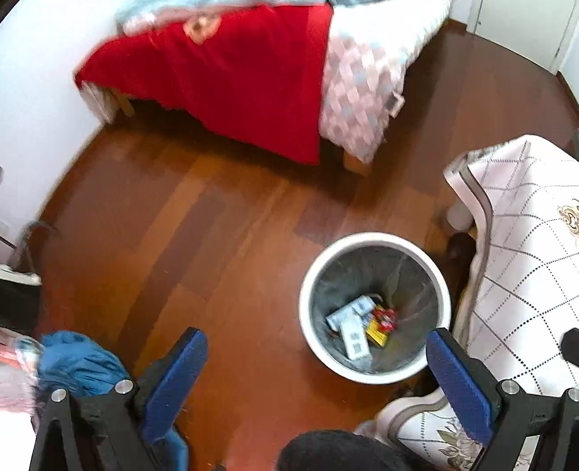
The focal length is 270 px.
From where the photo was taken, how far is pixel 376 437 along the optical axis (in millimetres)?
311

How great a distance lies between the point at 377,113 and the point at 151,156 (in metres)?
0.954

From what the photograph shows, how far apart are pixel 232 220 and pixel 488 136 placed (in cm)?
107.0

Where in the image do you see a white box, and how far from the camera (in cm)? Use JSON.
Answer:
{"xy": [353, 327], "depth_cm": 54.4}

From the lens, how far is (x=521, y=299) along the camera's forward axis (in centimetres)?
22.5

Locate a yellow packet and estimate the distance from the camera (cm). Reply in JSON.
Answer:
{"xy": [377, 333], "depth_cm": 54.8}

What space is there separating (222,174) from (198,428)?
805mm

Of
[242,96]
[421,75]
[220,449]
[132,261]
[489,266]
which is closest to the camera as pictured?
[489,266]

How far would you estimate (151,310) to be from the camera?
731mm

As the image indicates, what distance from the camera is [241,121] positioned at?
770 millimetres

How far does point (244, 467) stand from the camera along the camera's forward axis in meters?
0.502

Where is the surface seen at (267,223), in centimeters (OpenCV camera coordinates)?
(-6.5, -3.5, 79.9)

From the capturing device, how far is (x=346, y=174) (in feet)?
2.750

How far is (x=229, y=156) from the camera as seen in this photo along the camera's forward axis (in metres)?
0.949

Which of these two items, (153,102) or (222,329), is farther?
(153,102)

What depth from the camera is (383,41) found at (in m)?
0.416

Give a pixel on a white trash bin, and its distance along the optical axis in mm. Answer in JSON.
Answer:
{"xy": [438, 276], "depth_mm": 392}

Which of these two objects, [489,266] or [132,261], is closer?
[489,266]

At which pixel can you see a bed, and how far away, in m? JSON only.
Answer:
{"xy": [234, 71], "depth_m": 0.619}

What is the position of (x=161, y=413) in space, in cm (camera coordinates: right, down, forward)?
(-4.3, 5.6, 6.6)

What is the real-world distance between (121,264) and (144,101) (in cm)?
105.0
